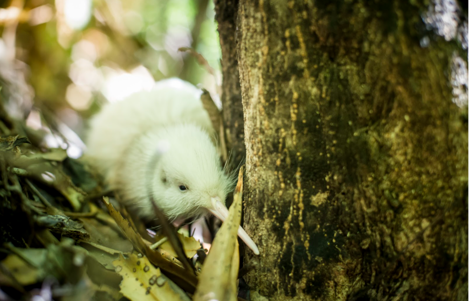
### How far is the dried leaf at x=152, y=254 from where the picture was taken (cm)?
~38.5 centimetres

